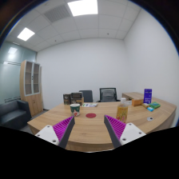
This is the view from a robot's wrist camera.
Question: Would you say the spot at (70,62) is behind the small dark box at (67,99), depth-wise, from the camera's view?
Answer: yes

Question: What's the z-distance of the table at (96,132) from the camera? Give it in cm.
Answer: About 33.6 cm.

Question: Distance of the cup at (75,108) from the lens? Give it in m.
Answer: The cup at (75,108) sits about 0.549 m away.

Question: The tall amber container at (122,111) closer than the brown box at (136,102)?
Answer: yes

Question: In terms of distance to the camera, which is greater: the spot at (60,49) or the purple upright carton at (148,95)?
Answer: The spot at (60,49) is the more distant one.

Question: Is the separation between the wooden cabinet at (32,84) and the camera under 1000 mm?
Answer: no

